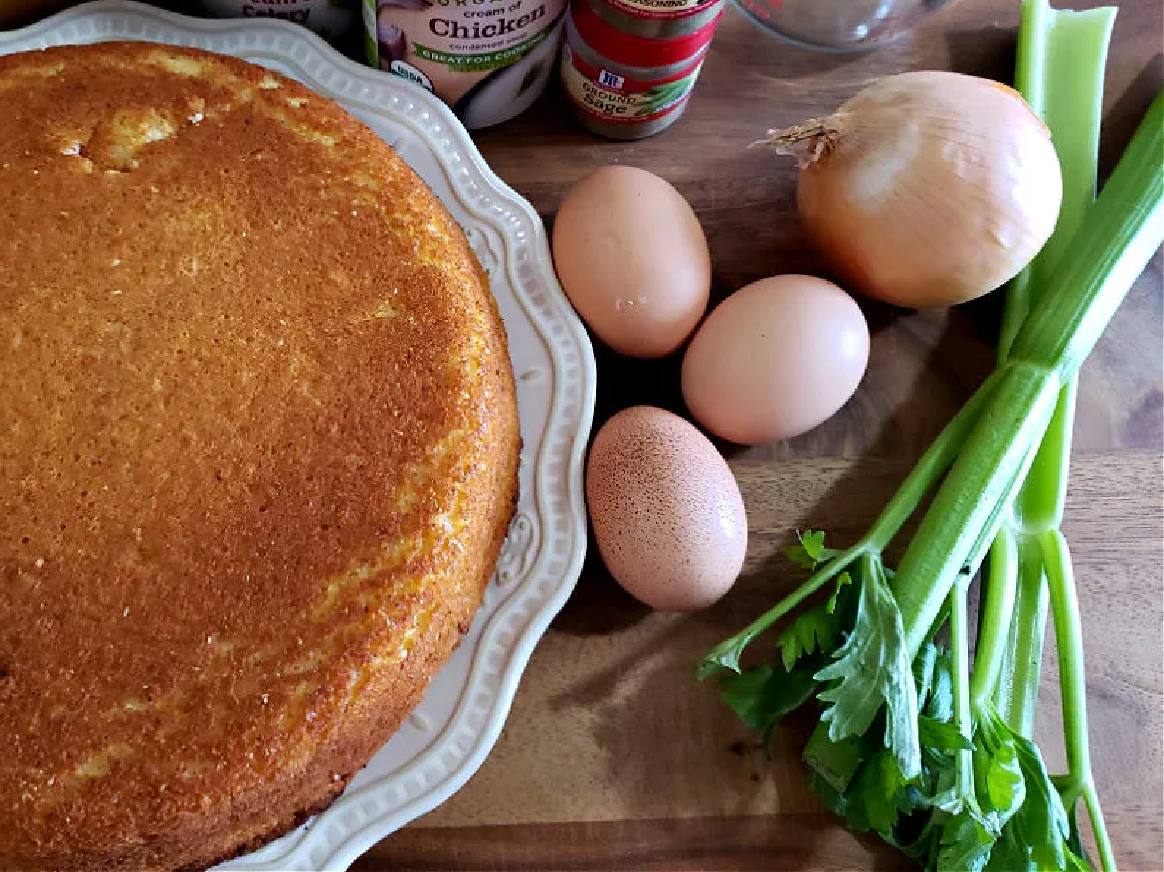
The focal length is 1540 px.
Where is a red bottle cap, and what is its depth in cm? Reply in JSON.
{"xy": [634, 43], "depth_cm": 43.9}
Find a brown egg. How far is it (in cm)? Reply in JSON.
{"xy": [665, 509], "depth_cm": 40.0}
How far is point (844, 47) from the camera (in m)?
0.509
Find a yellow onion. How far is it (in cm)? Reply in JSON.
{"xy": [926, 186], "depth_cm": 42.7}
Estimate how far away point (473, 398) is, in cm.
40.0
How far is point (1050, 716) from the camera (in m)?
0.431
